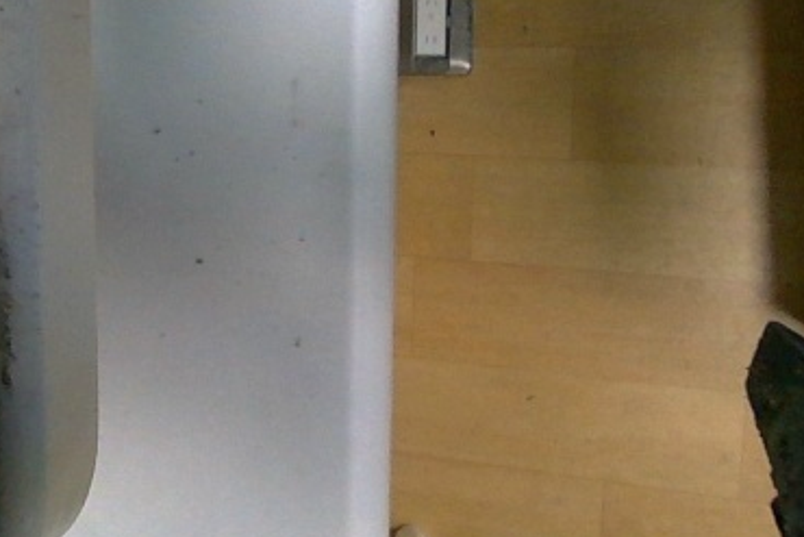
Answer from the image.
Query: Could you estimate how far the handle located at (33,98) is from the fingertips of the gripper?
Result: Distance is 4.9 centimeters.
